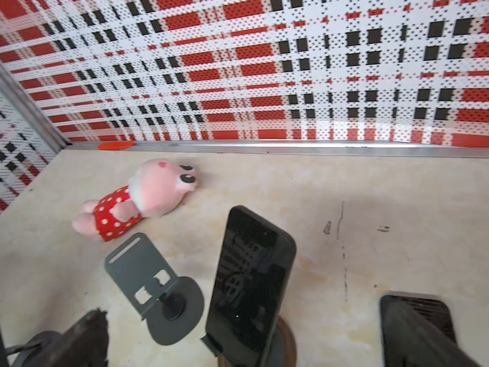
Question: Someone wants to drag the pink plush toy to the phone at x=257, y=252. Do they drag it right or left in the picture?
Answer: right

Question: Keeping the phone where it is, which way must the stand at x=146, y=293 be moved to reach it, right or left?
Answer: right

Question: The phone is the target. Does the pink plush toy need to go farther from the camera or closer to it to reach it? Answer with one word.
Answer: closer

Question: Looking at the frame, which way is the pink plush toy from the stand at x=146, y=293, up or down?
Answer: up

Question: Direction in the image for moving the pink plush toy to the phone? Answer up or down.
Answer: down

